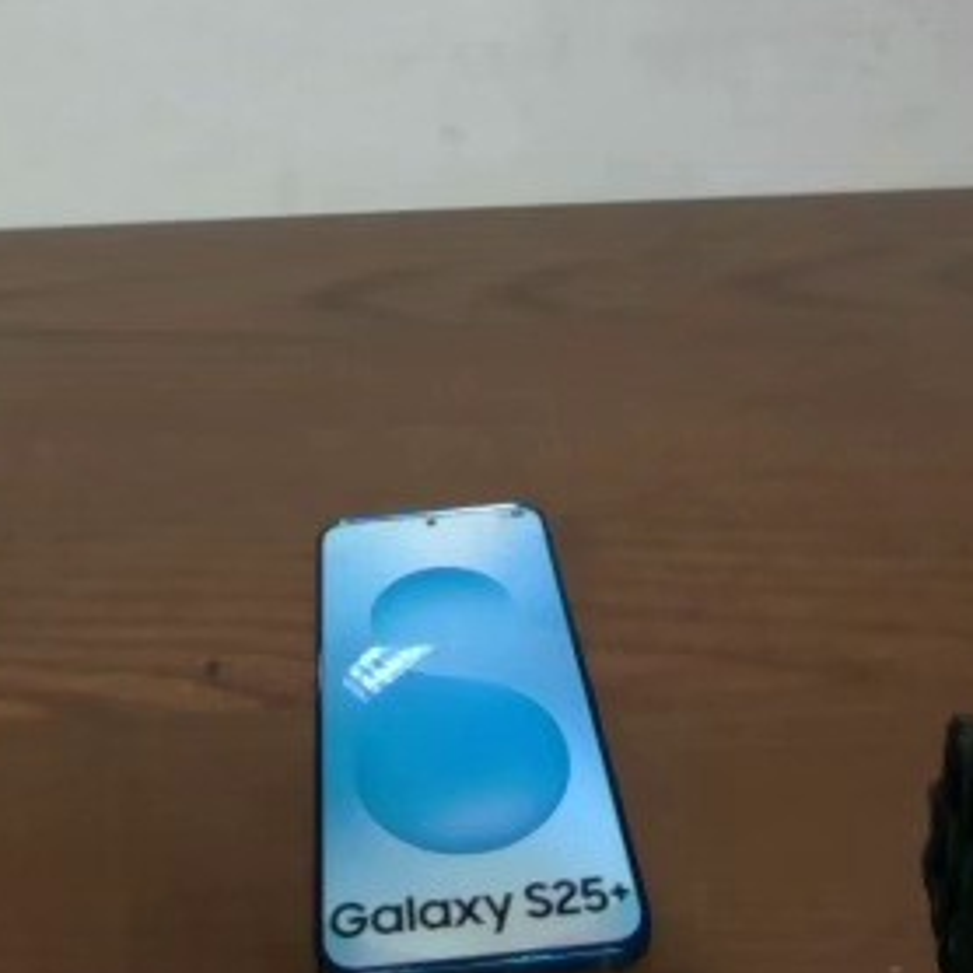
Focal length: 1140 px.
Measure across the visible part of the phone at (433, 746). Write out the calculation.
Actual size ≈ 7.1 cm
Edges: (320, 757), (595, 731)
Size in pixels = sqrt((595 - 320)^2 + (757 - 731)^2) = 276 px
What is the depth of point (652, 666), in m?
0.33
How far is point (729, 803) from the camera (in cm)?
28.6
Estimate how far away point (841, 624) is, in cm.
33.6
